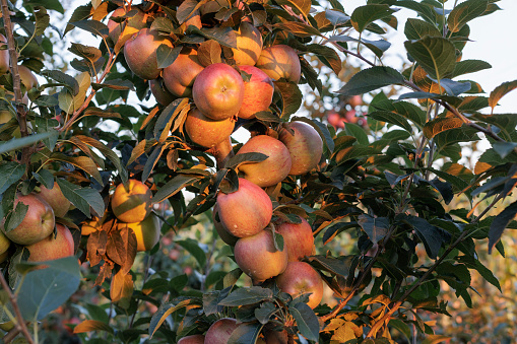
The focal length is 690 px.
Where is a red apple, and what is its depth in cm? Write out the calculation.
Pixel: (245, 209)
Endpoints: (224, 226), (265, 192)
Size in pixels = √((265 − 224)² + (226 − 192)²) = 53 px
Actual size ≈ 7.3 cm
Depth = focal length × actual size / size in pixels = 690 × 7.3 / 53 = 95.0 cm
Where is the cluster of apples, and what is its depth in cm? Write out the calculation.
Pixel: (131, 214)
Endpoints: (111, 202), (159, 230)
Size in pixels = √((159 − 111)² + (230 − 202)²) = 56 px
Actual size ≈ 9.4 cm
Depth = focal length × actual size / size in pixels = 690 × 9.4 / 56 = 115.8 cm
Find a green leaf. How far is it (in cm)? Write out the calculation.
Pixel: (371, 80)
Endpoints: (336, 91), (401, 74)
Size in pixels = √((401 − 336)² + (91 − 74)²) = 67 px
Actual size ≈ 8.7 cm
Depth = focal length × actual size / size in pixels = 690 × 8.7 / 67 = 89.6 cm
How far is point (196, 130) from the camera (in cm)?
99.3
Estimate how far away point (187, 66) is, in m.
0.993
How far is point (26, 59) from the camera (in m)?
1.297
